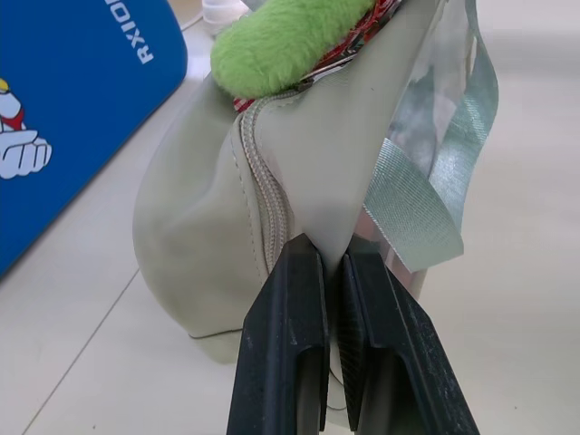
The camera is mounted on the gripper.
Seen from the camera, the zipper at (269, 213) lies at a depth of 4.1 inches.
Seen from the camera, the spot at (159, 53) lies at a depth of 14.7 inches.
Seen from the camera, the spot at (143, 121) lies at a depth of 15.1 inches.
Seen from the camera, the spot at (380, 136) lies at a depth of 3.6 inches.
Seen from the camera, the spot at (248, 169) lies at a depth of 4.1 inches.
Seen from the camera, the spot at (143, 118) lies at a depth of 14.8 inches.
